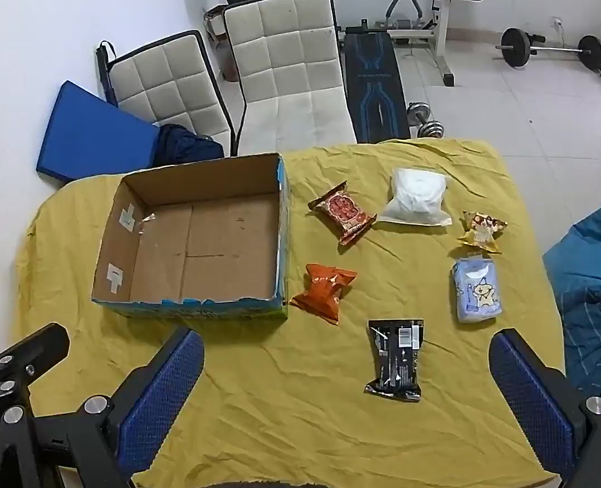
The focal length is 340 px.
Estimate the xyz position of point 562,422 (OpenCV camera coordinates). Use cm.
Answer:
(6.4, 4.7, 5.9)

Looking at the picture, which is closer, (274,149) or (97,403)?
(97,403)

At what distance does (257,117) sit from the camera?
1.192 metres

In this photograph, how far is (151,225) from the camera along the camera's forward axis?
644mm

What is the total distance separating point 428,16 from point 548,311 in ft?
6.830

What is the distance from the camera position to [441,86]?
170.6cm

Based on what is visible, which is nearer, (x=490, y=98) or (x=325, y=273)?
(x=325, y=273)

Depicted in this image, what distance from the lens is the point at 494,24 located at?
174.4 cm

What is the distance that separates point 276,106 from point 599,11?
252.7 centimetres

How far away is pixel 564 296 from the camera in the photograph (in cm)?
64.9

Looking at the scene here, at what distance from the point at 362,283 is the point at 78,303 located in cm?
56.2

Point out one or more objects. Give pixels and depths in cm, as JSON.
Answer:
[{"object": "black packet", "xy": [396, 358], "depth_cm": 45.4}, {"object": "empty cardboard box", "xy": [204, 244], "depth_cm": 60.4}]

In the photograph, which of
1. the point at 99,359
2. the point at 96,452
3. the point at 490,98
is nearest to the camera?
the point at 96,452

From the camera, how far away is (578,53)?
1.666 metres

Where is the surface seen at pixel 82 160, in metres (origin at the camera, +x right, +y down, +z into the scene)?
(-0.642, -0.230, 0.825)

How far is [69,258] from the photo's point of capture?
0.639m

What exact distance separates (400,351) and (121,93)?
1.162 meters

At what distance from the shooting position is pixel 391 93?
4.952ft
